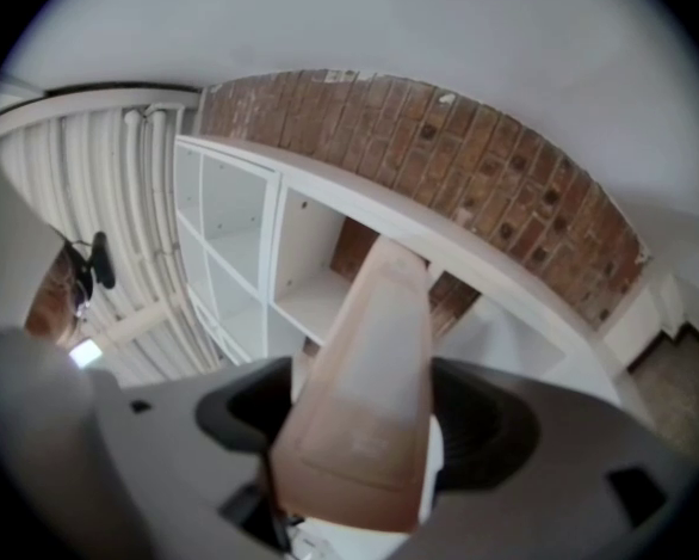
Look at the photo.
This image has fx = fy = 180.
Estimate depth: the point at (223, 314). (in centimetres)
70.8 centimetres
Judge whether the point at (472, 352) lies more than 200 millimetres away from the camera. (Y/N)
Y
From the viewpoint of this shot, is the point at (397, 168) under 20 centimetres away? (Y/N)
N
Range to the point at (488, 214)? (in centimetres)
36.4 centimetres
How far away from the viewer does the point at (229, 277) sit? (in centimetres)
63.9 centimetres
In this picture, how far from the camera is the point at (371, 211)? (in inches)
7.8 inches
